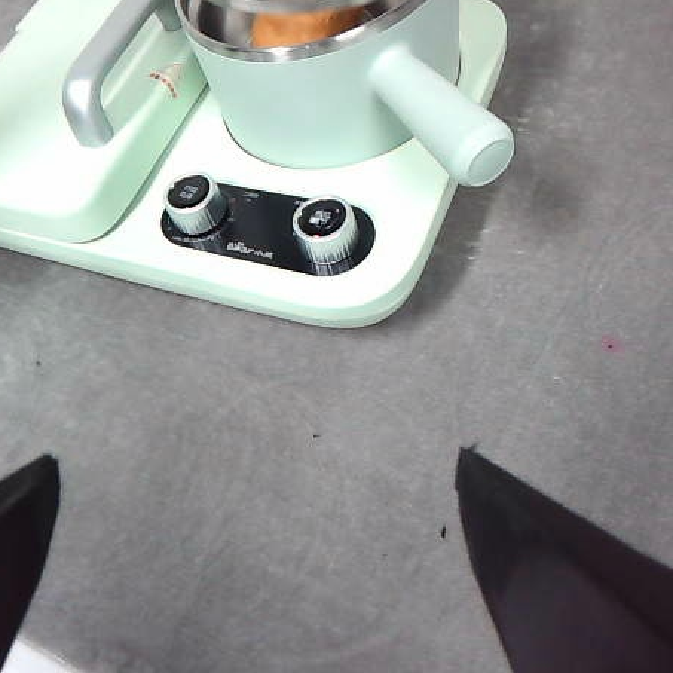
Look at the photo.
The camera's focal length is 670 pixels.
Estimate how much forward motion is left before the fingertips draw even with the potato at (x=290, y=30).
A) 81 mm
B) 263 mm
C) 146 mm
D) 475 mm
B) 263 mm
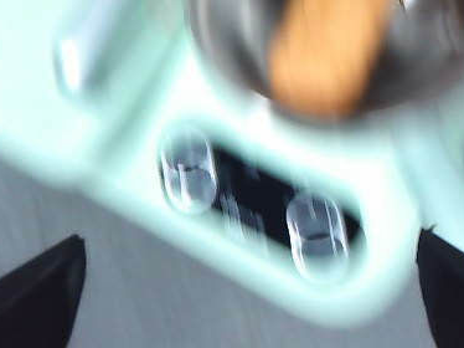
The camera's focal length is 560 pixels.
Estimate how much forward motion is left before the fingertips draw even with the orange-brown potato at (x=330, y=21).
A) 79 mm
B) 149 mm
B) 149 mm
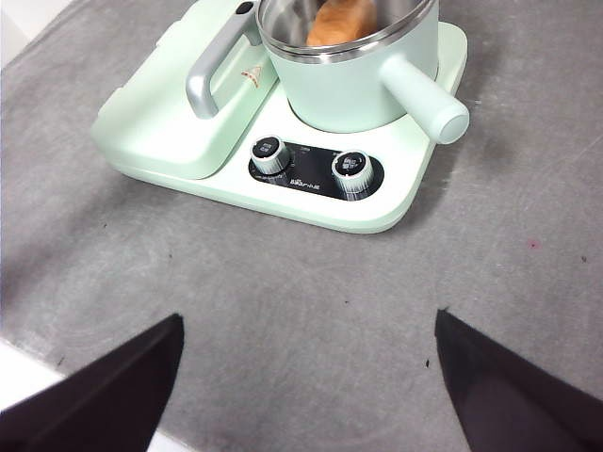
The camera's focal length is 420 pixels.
Estimate how much forward motion is left before the fingertips draw even with the orange-brown potato at (x=344, y=21).
A) 148 mm
B) 560 mm
C) 76 mm
D) 288 mm
D) 288 mm
